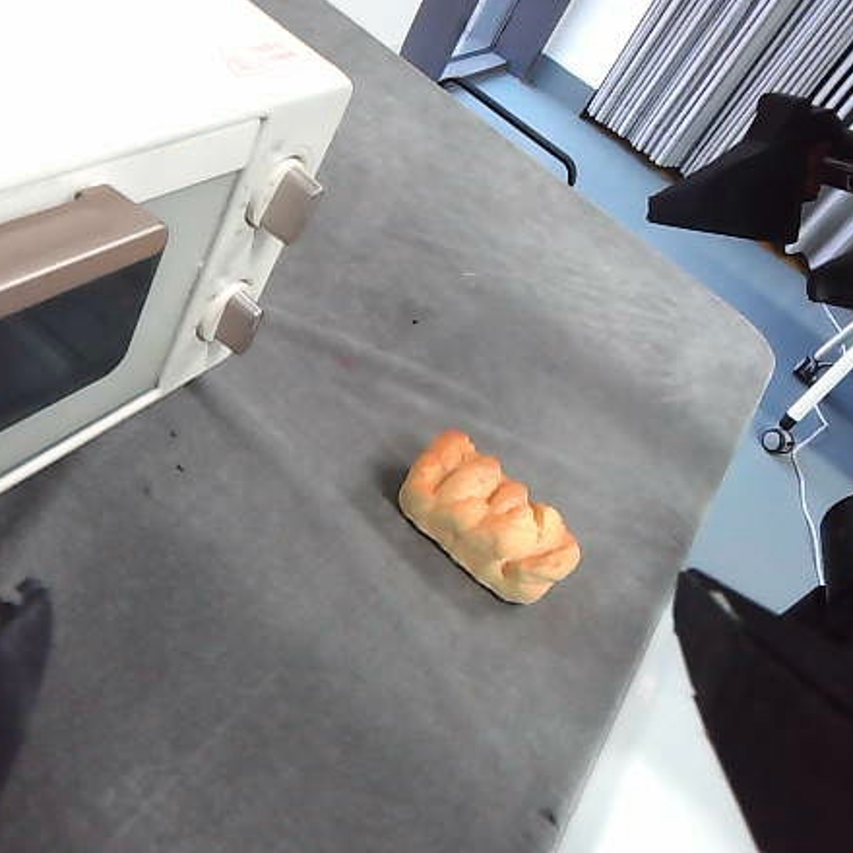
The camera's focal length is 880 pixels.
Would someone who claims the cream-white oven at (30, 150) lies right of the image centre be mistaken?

yes

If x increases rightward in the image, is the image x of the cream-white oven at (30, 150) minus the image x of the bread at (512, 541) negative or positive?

negative

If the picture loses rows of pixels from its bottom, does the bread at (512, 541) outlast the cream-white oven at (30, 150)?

no

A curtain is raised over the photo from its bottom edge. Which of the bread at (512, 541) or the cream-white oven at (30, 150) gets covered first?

the bread

